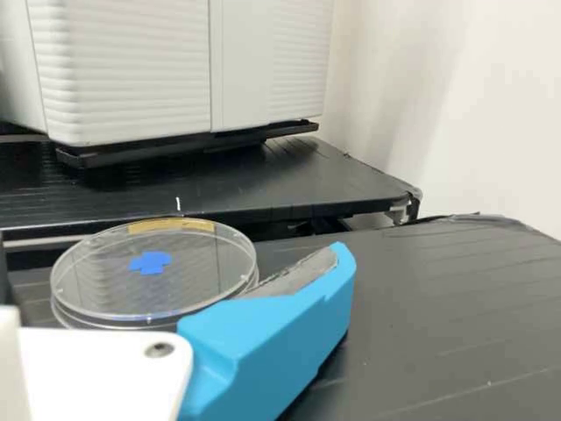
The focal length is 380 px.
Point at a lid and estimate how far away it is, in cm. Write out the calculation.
Pixel: (138, 275)
Edges: (50, 278), (257, 269)
Size in pixels = sqrt((257 - 50)**2 + (278 - 269)**2) = 207 px
True size ~ 9.0 cm
Depth = focal length * true size / size in pixels = 380 * 9.0 / 207 = 16.5 cm
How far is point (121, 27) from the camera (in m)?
0.28
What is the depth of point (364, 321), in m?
0.16
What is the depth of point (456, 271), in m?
0.20
